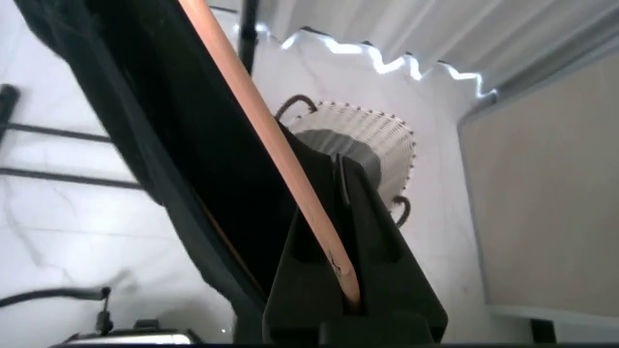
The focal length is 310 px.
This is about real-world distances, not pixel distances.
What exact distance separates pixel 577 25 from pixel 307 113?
1.095 m

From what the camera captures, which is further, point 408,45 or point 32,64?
point 408,45

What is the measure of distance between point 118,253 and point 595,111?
4.954 ft

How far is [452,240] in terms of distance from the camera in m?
1.260

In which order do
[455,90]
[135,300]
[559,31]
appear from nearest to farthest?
[135,300] → [559,31] → [455,90]

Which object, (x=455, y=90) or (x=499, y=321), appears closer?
(x=499, y=321)

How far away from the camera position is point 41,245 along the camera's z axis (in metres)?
0.896

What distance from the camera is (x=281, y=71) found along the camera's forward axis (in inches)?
49.56

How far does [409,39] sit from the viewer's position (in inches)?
48.42

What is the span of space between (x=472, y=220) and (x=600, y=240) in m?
0.440

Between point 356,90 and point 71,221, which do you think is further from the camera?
point 356,90

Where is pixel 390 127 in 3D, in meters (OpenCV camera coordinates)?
(0.222, -0.126, 0.836)

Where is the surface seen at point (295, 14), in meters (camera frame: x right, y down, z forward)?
(-0.042, -0.593, 1.154)

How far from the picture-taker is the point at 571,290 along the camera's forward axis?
96.0 centimetres

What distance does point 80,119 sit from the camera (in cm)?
101.3

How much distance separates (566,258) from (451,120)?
706mm

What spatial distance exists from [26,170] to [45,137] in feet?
0.372

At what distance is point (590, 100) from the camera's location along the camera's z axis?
0.957m

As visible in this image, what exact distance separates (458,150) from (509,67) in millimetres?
412

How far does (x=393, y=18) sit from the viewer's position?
3.920 ft

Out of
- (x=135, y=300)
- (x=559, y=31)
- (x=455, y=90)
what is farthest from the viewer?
(x=455, y=90)

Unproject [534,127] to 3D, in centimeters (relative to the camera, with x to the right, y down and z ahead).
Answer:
(81.2, -16.8, 110.7)

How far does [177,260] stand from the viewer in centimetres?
97.8
